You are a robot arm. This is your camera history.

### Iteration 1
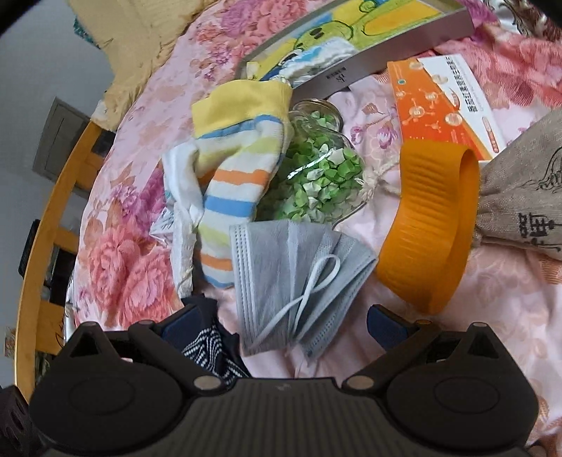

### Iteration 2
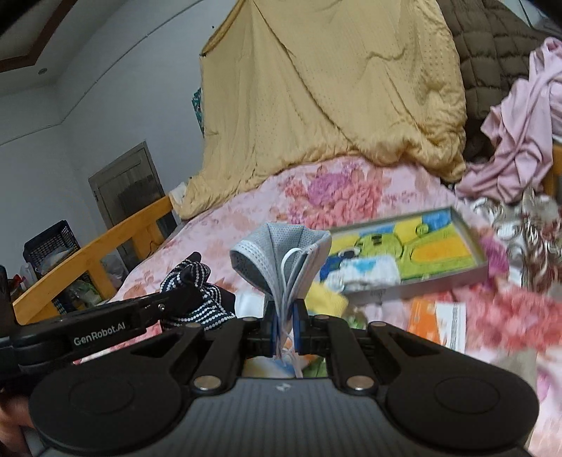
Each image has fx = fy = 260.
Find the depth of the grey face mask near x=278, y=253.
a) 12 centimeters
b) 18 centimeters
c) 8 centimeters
a
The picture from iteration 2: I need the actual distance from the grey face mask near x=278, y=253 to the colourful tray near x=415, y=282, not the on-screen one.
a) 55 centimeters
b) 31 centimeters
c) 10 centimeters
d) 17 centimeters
b
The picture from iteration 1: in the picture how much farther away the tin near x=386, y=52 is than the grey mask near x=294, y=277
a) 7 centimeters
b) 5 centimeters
b
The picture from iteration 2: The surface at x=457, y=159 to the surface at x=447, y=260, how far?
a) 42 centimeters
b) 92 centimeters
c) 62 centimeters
a
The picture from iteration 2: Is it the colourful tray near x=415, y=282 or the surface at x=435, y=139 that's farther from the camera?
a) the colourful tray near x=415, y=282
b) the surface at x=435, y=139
b
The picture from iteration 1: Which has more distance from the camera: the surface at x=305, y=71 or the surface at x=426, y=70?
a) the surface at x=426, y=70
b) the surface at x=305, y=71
b
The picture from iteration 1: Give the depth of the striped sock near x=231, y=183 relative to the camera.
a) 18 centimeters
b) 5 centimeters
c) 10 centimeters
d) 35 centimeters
a
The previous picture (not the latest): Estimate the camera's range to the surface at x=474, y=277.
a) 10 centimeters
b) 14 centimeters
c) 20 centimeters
b
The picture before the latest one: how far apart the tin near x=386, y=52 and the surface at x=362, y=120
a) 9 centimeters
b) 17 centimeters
a
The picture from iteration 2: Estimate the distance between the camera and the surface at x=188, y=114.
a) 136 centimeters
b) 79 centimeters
a
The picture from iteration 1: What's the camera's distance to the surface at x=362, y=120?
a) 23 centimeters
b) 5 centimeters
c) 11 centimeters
a
